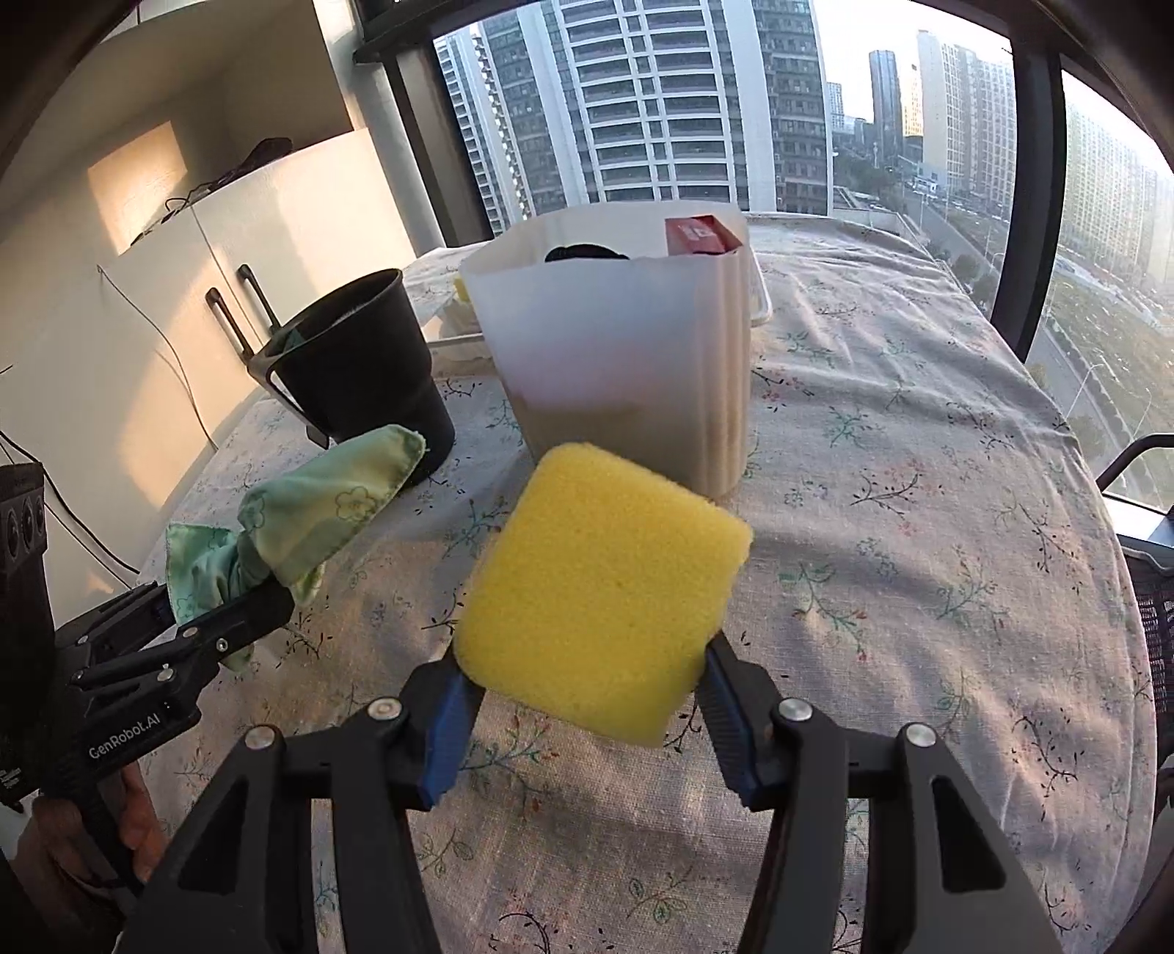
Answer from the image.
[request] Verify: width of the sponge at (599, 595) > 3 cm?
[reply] yes
